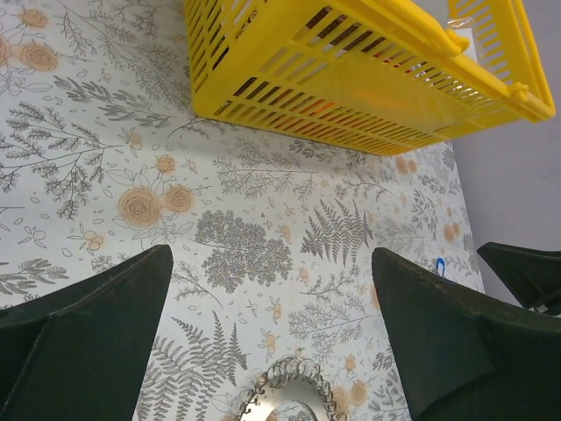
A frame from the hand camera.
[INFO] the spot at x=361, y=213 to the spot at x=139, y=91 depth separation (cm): 17.8
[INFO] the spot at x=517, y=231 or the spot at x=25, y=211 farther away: spot at x=517, y=231
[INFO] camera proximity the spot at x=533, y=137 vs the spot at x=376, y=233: spot at x=376, y=233
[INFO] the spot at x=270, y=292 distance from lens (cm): 39.4
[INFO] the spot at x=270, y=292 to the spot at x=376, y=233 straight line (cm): 23.4
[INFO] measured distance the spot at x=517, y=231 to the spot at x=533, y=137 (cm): 20.1
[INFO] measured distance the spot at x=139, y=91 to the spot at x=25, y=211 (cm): 16.4
